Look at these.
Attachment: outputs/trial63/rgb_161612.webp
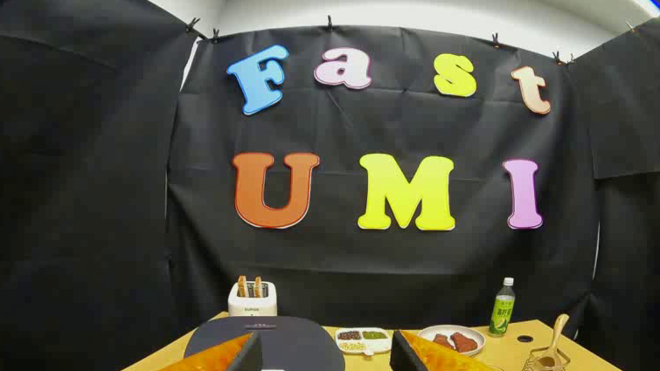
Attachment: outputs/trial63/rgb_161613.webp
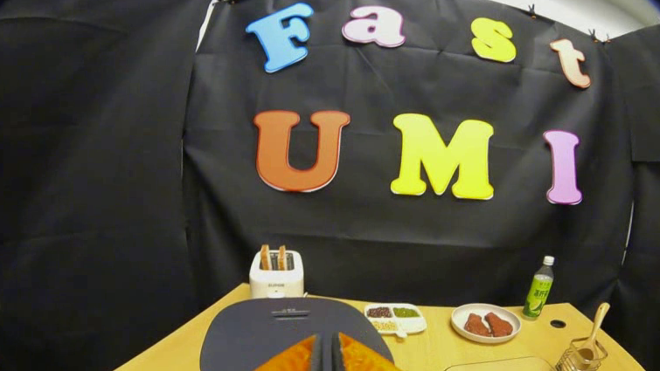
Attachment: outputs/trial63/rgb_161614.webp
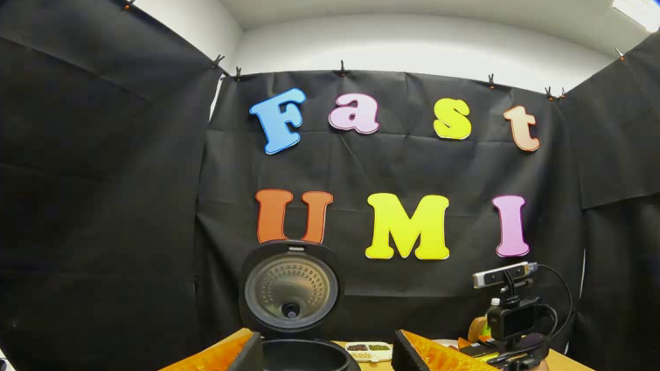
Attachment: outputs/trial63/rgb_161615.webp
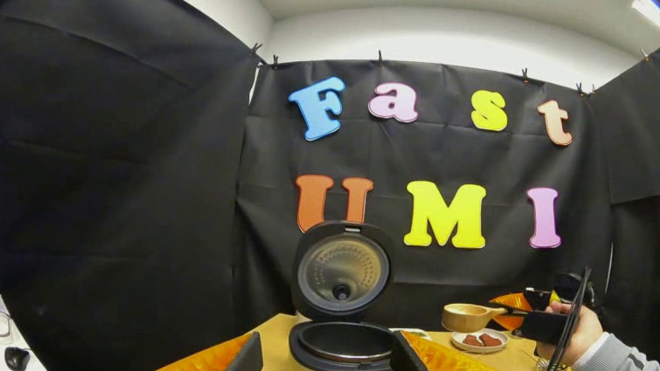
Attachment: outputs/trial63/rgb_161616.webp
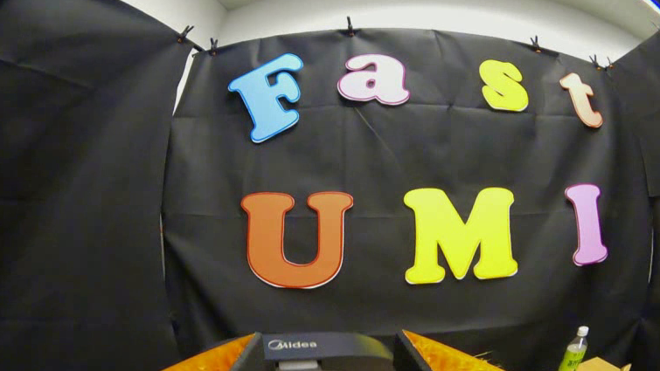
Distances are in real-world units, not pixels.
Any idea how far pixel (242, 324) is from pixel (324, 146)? 626 mm
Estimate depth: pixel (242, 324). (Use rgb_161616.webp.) 659 mm
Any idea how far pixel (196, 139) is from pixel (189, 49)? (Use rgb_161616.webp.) 488 mm
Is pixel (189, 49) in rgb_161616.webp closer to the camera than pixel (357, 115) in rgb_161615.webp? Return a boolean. true
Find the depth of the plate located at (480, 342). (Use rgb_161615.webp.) 583 mm
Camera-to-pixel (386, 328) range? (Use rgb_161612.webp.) 816 mm
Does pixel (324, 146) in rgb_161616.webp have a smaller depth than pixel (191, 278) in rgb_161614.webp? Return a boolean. true
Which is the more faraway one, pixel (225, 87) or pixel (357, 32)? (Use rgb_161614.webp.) pixel (357, 32)
